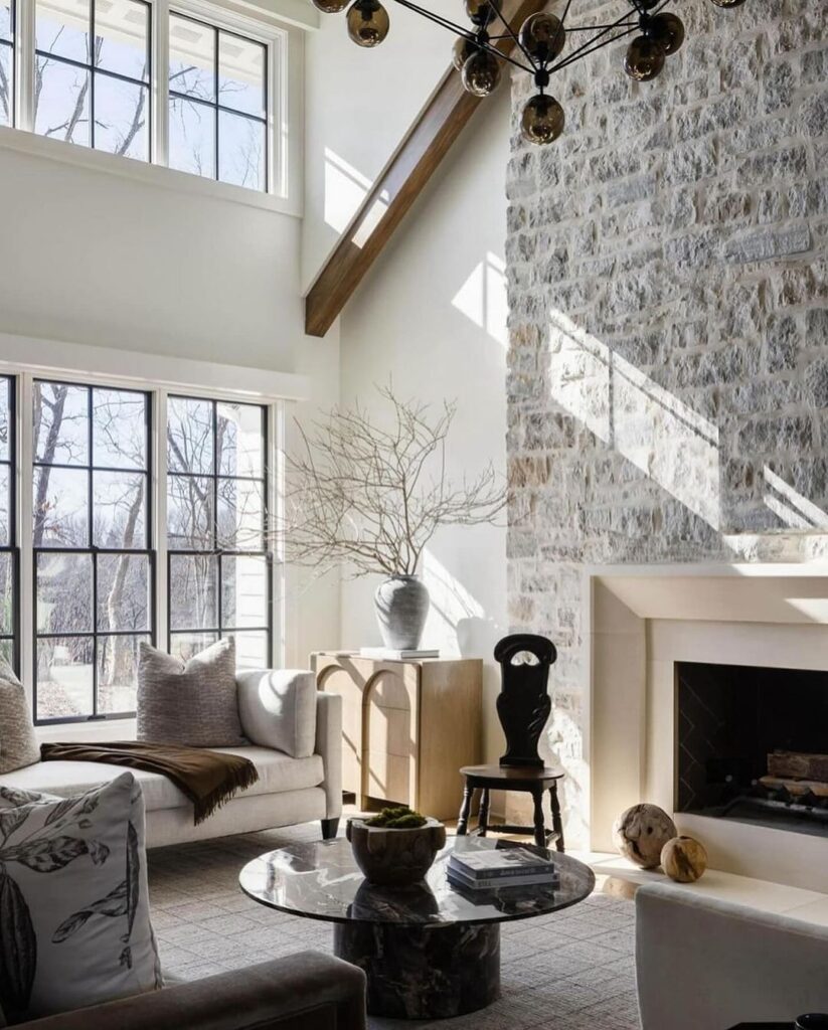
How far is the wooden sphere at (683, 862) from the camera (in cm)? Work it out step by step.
Edges: (683, 835), (683, 884)
Physical size ≈ 19.4 cm
Apparent size = 884 − 835 = 49 px
Focal length ≈ 1180 px
Distance from the camera = focal length × physical size / apparent size = 1180 × 19.4 / 49 = 467.2 cm
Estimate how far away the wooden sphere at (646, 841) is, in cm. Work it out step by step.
Edges: (661, 807), (631, 861)
Physical size ≈ 25.7 cm
Apparent size = √((661 − 631)² + (861 − 807)²) = 62 px
Distance from the camera = focal length × physical size / apparent size = 1180 × 25.7 / 62 = 489.1 cm
